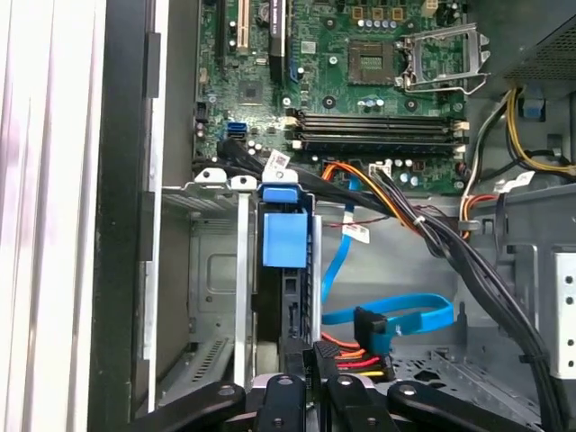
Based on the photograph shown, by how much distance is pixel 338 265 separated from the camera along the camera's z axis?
0.27 meters

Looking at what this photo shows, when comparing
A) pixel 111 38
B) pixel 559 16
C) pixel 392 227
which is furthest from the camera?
pixel 392 227

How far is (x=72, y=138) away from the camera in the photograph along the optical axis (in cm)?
34.1

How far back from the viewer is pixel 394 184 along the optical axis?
27.6 centimetres

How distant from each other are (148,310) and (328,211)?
7.88 inches

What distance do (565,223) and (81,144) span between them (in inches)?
15.49

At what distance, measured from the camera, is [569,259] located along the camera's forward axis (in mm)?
173

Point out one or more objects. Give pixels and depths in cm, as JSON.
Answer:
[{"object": "disk", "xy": [285, 271], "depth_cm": 18.1}, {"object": "motherboard", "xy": [360, 81], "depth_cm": 32.5}]

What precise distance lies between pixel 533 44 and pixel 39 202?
0.43m

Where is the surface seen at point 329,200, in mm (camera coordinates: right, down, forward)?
(33, -15, 269)

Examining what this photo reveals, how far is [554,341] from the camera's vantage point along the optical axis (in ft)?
0.57

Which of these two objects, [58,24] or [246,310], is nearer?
[246,310]

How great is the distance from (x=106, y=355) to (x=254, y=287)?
0.237 feet

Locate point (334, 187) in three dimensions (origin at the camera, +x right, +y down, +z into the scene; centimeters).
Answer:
(3.5, -2.3, 25.8)

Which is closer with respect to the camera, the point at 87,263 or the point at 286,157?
the point at 286,157

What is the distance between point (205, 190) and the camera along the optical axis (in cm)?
19.9

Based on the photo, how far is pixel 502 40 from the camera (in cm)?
28.5

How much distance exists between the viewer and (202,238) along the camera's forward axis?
0.33 meters
